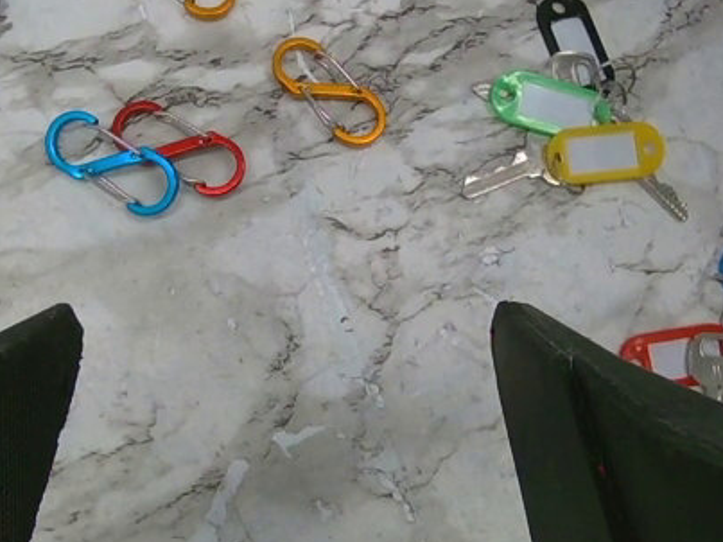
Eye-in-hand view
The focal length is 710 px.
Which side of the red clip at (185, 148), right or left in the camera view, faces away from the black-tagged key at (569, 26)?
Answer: left
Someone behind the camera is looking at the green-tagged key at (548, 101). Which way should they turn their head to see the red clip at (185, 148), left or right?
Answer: left
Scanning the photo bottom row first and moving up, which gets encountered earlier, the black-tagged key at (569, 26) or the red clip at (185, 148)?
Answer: the red clip
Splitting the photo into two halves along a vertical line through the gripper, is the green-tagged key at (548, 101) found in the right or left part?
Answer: right
